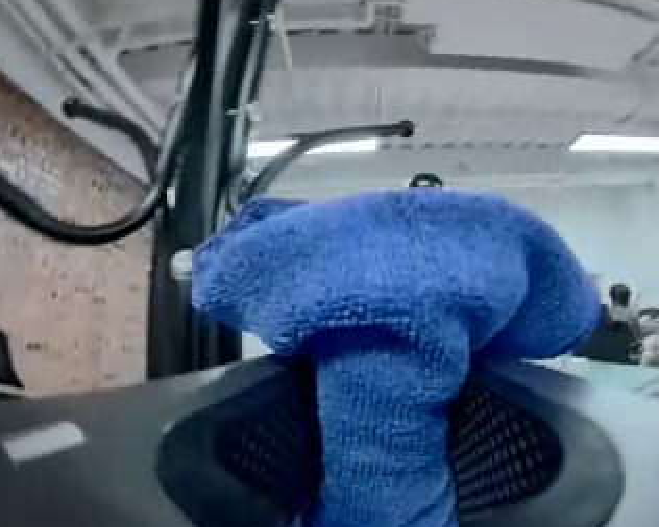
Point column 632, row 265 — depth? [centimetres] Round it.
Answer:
Its depth is about 287 centimetres.
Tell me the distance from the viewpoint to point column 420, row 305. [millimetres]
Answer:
64 millimetres or so.
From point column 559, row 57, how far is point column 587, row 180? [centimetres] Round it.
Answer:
They're about 190 centimetres apart.
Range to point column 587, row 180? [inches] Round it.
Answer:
Around 100 inches.
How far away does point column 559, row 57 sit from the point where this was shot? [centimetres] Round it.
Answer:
The camera is 128 centimetres from point column 559, row 57.
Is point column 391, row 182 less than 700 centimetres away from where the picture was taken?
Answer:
Yes.
